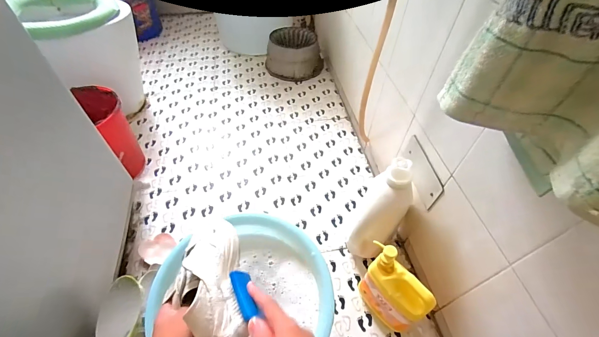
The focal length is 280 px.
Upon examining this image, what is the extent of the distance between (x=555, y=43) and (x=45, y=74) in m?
0.77

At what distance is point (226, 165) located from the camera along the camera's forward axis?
108.4cm

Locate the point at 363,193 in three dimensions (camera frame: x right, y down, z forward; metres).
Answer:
(0.227, 0.089, 1.005)

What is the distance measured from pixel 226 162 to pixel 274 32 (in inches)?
29.88

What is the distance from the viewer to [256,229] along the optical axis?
683 millimetres

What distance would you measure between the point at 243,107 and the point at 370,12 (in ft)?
2.15

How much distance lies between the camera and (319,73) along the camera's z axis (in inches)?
58.73

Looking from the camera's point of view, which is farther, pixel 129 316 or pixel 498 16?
pixel 129 316

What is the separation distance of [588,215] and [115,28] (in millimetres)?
1303

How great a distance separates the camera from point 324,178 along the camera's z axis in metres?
1.05

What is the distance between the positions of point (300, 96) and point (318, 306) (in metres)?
1.00

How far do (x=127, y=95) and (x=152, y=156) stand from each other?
0.28 m

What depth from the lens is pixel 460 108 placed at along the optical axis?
0.39 meters

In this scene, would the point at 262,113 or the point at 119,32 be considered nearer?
the point at 119,32

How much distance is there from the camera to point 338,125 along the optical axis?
1.23m

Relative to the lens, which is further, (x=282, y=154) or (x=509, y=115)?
(x=282, y=154)

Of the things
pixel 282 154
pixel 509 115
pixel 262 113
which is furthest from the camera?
pixel 262 113

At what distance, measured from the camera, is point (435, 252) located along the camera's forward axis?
73.3 centimetres

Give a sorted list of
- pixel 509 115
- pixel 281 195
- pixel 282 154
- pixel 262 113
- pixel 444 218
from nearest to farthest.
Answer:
pixel 509 115 < pixel 444 218 < pixel 281 195 < pixel 282 154 < pixel 262 113

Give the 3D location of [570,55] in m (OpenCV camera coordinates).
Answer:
(0.275, -0.115, 0.287)

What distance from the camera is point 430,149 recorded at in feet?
2.26

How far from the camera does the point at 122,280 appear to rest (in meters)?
0.60

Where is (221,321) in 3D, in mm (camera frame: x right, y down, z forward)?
(-96, 188, 347)
